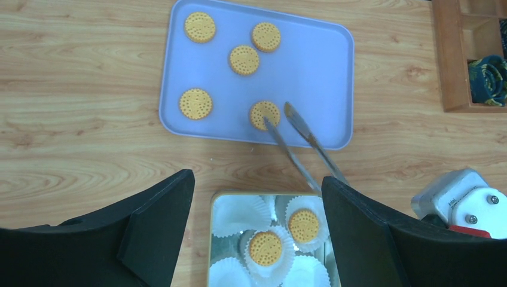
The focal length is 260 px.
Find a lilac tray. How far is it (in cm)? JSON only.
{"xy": [303, 76], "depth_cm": 43.4}
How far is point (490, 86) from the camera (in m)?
0.43
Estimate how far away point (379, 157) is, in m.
0.45
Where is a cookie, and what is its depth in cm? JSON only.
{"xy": [199, 23], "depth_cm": 40.0}
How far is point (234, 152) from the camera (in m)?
0.40
